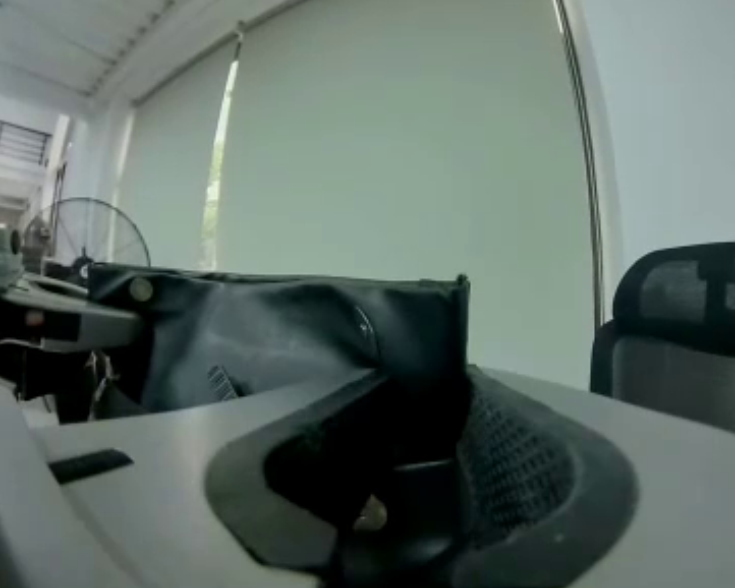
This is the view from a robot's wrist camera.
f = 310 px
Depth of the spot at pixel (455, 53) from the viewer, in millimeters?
Close to 877 mm.
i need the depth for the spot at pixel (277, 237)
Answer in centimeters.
Estimated at 137.0 cm.
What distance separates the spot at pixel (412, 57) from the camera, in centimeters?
Somewhere near 96.5 cm.
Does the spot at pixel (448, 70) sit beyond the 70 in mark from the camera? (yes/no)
no
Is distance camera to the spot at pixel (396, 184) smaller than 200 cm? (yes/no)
yes
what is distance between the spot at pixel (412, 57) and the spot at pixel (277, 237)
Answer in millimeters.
I'd say 957 mm.
